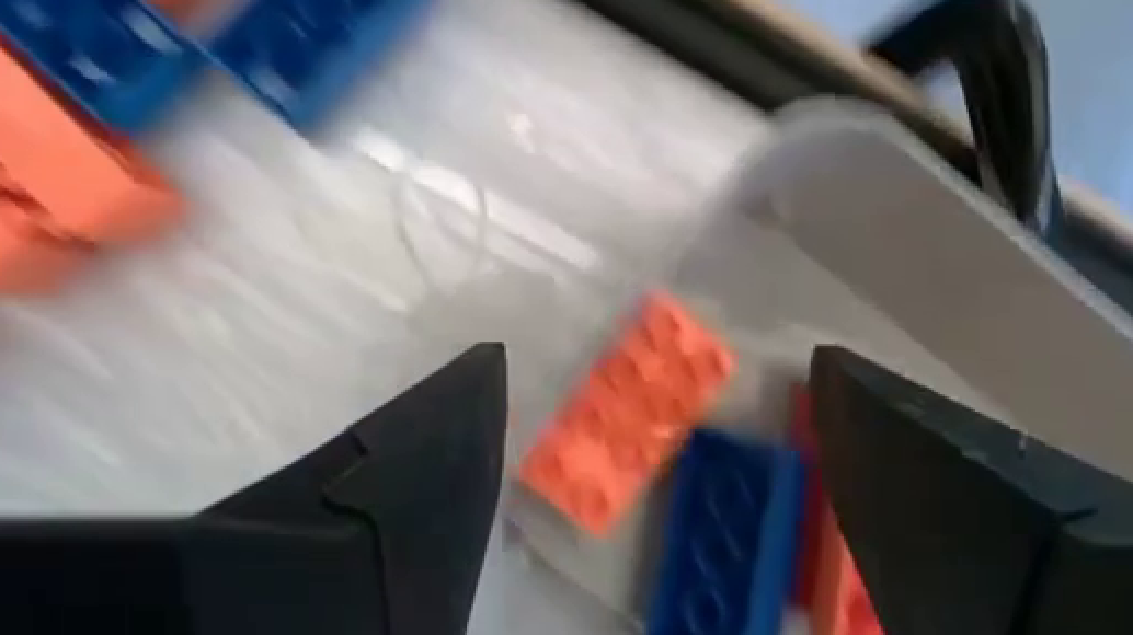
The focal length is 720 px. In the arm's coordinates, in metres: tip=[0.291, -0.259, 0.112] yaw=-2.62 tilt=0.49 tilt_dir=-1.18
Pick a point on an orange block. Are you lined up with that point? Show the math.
Orange block: pixel (630, 412)
Going straight down, the gripper lands at: (603, 368)
Offset right in the image ≈ 0.007 m
Offset up in the image ≈ -0.012 m
Image right, in the arm's axes = (cos(yaw), sin(yaw)) = (cos(-2.62), sin(-2.62)) = (-0.867, -0.498)
Image up, in the arm's axes = (-sin(yaw), cos(yaw)) = (0.498, -0.867)
Move = offset right × image right + offset up × image up = 0.007 × (-0.867, -0.498) + (-0.012) × (0.498, -0.867) = (-0.012, 0.007) m
Goal = tip + move = (0.291, -0.259) + (-0.012, 0.007) = (0.279, -0.252) m
Distance to move = √((-0.012)² + 0.007²) = 0.014 m
Lined up (within 0.02 m)? 0.014 < 0.02, so yes
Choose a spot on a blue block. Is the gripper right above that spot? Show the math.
Blue block: pixel (724, 522)
Going straight down, the gripper lands at: (603, 368)
Offset right in the image ≈ 0.033 m
Offset up in the image ≈ -0.041 m
Image right, in the arm's axes = (cos(yaw), sin(yaw)) = (cos(-2.62), sin(-2.62)) = (-0.867, -0.498)
Image up, in the arm's axes = (-sin(yaw), cos(yaw)) = (0.498, -0.867)
Move = offset right × image right + offset up × image up = 0.033 × (-0.867, -0.498) + (-0.041) × (0.498, -0.867) = (-0.049, 0.019) m
Goal = tip + move = (0.291, -0.259) + (-0.049, 0.019) = (0.242, -0.240) m
Distance to move = √((-0.049)² + 0.019²) = 0.053 m
Lined up (within 0.02 m)? 0.053 ≥ 0.02, so no
